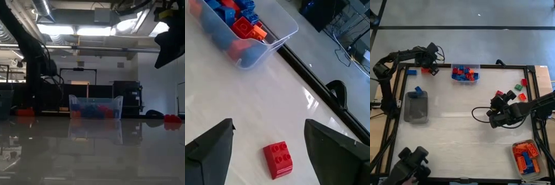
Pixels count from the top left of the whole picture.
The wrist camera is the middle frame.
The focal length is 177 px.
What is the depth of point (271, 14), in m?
0.38
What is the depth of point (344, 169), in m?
0.07
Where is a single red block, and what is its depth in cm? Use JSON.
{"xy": [276, 159], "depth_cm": 25.8}
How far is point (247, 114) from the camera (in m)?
0.30
